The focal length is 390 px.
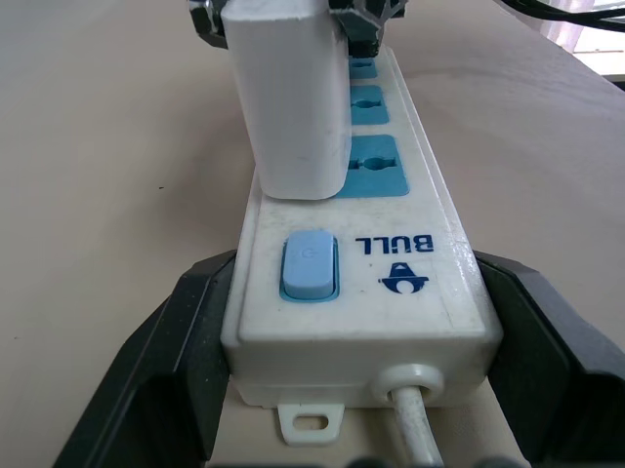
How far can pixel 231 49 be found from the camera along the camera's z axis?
0.259 ft

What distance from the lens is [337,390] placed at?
8.9 cm

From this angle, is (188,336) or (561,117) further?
(561,117)

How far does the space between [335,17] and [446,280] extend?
0.197ft

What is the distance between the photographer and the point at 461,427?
0.304 feet

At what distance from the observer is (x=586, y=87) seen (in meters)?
0.22

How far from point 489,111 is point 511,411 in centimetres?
17.4

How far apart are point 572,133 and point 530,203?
0.221 feet

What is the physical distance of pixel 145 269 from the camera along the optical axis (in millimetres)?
129

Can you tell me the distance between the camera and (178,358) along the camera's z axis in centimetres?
6.2

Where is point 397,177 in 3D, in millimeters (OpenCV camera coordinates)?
(25, -17, 113)

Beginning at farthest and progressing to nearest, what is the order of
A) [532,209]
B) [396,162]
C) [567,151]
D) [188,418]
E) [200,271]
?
[567,151] > [532,209] > [396,162] > [200,271] > [188,418]

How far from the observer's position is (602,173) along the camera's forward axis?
164 mm

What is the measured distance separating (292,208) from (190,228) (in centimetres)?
5.6

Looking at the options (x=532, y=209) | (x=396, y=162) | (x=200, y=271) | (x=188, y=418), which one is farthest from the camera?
(x=532, y=209)

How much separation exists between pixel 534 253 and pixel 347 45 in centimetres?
9.4

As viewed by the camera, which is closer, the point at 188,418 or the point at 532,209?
the point at 188,418

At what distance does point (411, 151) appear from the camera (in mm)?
124

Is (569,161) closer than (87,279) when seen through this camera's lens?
No

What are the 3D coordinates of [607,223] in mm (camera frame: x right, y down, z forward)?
(110, -4, 141)

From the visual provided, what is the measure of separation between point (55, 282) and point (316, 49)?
11.3cm

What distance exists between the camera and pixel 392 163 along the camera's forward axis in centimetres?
12.0

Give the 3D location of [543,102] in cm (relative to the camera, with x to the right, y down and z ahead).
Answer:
(12.8, -7.4, 21.0)
